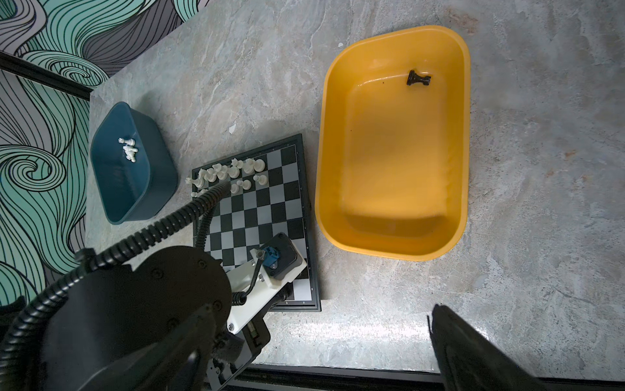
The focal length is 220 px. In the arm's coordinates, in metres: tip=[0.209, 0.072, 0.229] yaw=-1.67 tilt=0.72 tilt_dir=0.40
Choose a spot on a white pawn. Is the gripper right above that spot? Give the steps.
White pawn: pixel (259, 165)
Going straight down, the gripper lands at: (383, 256)
Gap right in the picture ≈ -0.192 m
Gap up in the picture ≈ 0.135 m
Picture right, in the arm's axes = (cos(yaw), sin(yaw)) = (cos(-1.67), sin(-1.67)) = (-0.099, -0.995)
Picture up, in the arm's axes = (-sin(yaw), cos(yaw)) = (0.995, -0.099)
Move = gap right × picture right + gap up × picture up = -0.192 × (-0.099, -0.995) + 0.135 × (0.995, -0.099) = (0.153, 0.178) m
Target = tip + move = (0.209, 0.072) + (0.153, 0.178) = (0.362, 0.250) m
Length of the move = √(0.153² + 0.178²) = 0.235 m
Lined up (within 0.02 m)? 0.235 ≥ 0.02, so no
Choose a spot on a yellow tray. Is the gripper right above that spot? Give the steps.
Yellow tray: pixel (394, 165)
Going straight down, the gripper lands at: (383, 256)
Gap right in the picture ≈ 0.021 m
Gap up in the picture ≈ 0.117 m
Picture right, in the arm's axes = (cos(yaw), sin(yaw)) = (cos(-1.67), sin(-1.67)) = (-0.099, -0.995)
Picture up, in the arm's axes = (-sin(yaw), cos(yaw)) = (0.995, -0.099)
Move = gap right × picture right + gap up × picture up = 0.021 × (-0.099, -0.995) + 0.117 × (0.995, -0.099) = (0.114, -0.032) m
Target = tip + move = (0.209, 0.072) + (0.114, -0.032) = (0.323, 0.040) m
Length of the move = √(0.114² + (-0.032)²) = 0.118 m
Lined up (within 0.02 m)? 0.118 ≥ 0.02, so no
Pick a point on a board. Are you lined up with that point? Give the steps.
Board: pixel (270, 209)
Going straight down, the gripper lands at: (383, 256)
Gap right in the picture ≈ -0.171 m
Gap up in the picture ≈ 0.064 m
Picture right, in the arm's axes = (cos(yaw), sin(yaw)) = (cos(-1.67), sin(-1.67)) = (-0.099, -0.995)
Picture up, in the arm's axes = (-sin(yaw), cos(yaw)) = (0.995, -0.099)
Move = gap right × picture right + gap up × picture up = -0.171 × (-0.099, -0.995) + 0.064 × (0.995, -0.099) = (0.081, 0.164) m
Target = tip + move = (0.209, 0.072) + (0.081, 0.164) = (0.290, 0.236) m
Length of the move = √(0.081² + 0.164²) = 0.183 m
Lined up (within 0.02 m)? 0.183 ≥ 0.02, so no
